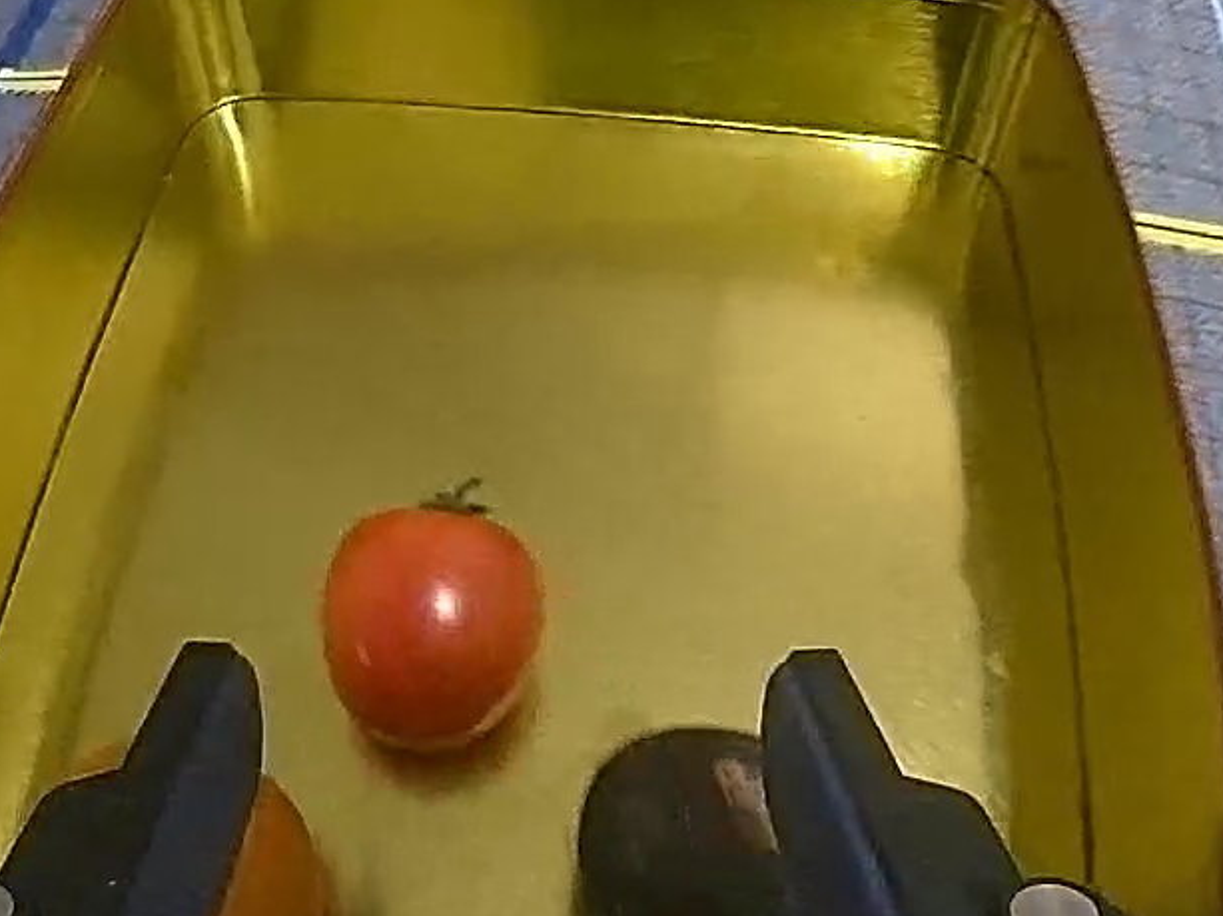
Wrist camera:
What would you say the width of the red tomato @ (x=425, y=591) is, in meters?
roughly 0.03 m

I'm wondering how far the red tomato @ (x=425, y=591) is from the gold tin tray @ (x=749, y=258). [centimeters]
My estimate is 11 cm.

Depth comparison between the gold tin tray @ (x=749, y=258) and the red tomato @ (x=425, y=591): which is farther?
That's the gold tin tray.

